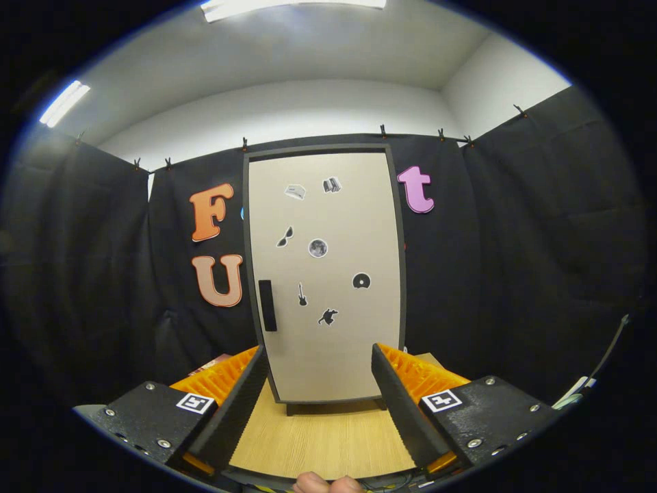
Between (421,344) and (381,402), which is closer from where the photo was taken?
(381,402)

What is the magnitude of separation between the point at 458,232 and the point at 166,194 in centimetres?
171.2

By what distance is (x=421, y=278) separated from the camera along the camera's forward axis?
105.1cm

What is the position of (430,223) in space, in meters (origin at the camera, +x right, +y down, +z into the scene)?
(0.523, -0.139, 1.070)

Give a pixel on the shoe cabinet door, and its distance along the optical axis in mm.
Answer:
(327,274), 515 mm

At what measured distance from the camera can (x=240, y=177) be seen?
3.582ft

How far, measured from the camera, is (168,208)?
108.1cm

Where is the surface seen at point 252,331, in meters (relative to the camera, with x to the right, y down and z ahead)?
(-0.391, 0.504, 1.038)

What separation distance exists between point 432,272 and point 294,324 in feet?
2.681

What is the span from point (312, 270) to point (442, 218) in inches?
34.49

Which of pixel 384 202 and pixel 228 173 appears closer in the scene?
pixel 384 202

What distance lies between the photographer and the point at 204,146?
1.157 meters

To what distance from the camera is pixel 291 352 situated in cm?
51.3

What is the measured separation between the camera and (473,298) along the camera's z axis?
1.013 metres

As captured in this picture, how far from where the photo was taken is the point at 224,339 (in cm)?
103.9

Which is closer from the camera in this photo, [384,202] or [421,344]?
[384,202]

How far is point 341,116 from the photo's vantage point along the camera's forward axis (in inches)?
47.80

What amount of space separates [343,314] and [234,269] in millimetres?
738
